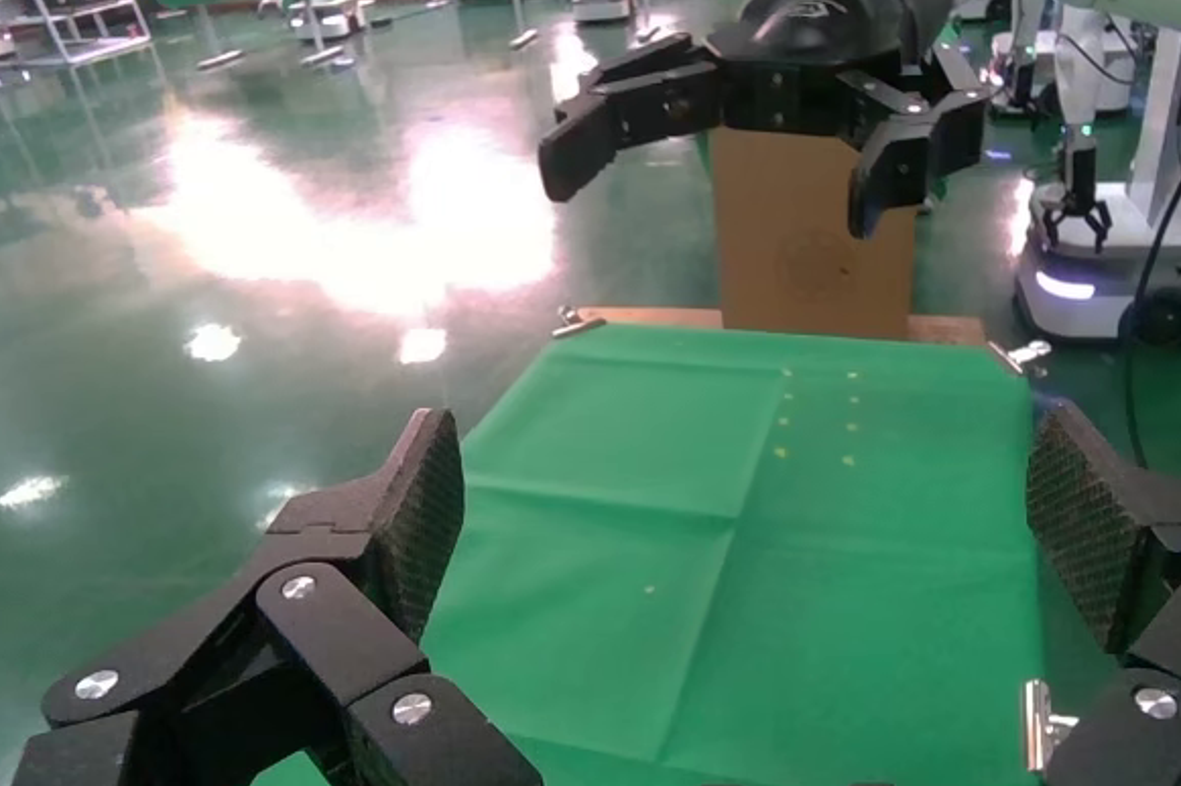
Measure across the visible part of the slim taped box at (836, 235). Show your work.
True size ≈ 42.8 cm
Endpoints: (716, 227), (912, 241)
Apparent size = √((912 − 716)² + (241 − 227)²) = 196 px
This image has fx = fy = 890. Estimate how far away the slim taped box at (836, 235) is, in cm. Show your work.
Depth = focal length × true size / apparent size = 890 × 42.8 / 196 = 194.3 cm
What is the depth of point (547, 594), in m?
0.771
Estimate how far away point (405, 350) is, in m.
2.736
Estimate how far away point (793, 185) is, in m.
1.868
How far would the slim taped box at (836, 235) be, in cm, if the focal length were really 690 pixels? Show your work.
Depth = focal length × true size / apparent size = 690 × 42.8 / 196 = 150.7 cm
